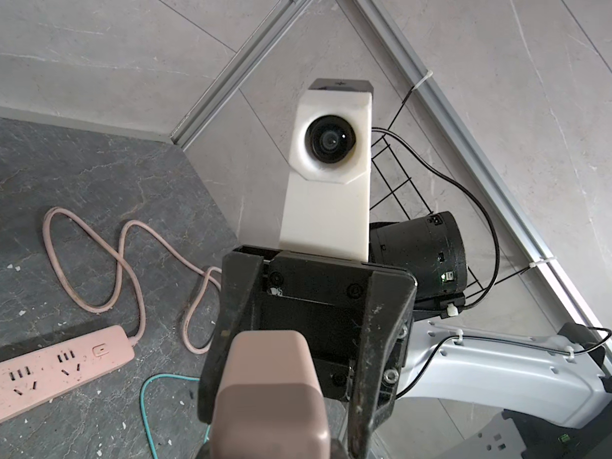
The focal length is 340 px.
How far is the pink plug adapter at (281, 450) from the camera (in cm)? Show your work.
Real span ≈ 2.4 cm
Opposite edges: (210, 452), (330, 449)
Apparent span = √((330 − 210)² + (452 − 449)²) = 120 px
Depth = focal length × real span ÷ apparent span = 340 × 2.4 ÷ 120 = 6.8 cm
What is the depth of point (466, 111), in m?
0.608
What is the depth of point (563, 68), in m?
0.548
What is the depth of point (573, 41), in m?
0.536
